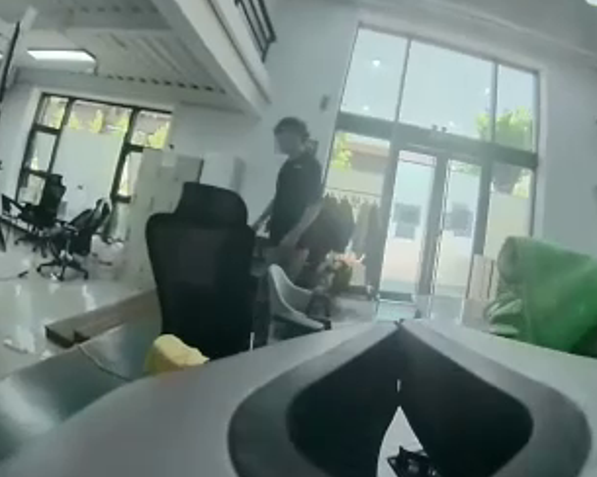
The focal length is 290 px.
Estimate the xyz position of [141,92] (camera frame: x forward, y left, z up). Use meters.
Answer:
(4.291, 2.554, 2.084)

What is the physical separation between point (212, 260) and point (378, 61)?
4.201 m

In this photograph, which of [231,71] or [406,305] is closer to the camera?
[231,71]

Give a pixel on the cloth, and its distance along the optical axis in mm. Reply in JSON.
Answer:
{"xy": [564, 290], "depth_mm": 107}

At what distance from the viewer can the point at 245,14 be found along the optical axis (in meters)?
3.072

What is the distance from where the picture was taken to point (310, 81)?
3.960m

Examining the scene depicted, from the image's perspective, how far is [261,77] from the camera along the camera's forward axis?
11.251 feet

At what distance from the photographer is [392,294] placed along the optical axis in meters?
4.175

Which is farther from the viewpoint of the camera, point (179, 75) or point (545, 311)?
point (179, 75)

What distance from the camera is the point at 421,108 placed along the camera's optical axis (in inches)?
154.96

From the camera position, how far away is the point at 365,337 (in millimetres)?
95

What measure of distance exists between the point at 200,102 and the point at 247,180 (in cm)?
138.1

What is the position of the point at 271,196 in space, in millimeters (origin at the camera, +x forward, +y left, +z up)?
(4067, 375, 552)

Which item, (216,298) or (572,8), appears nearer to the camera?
(216,298)

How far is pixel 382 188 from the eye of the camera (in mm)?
4076

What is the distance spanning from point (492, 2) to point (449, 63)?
1312 millimetres

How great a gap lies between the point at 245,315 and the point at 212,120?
3.571 meters

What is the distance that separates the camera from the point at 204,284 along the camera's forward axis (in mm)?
1261
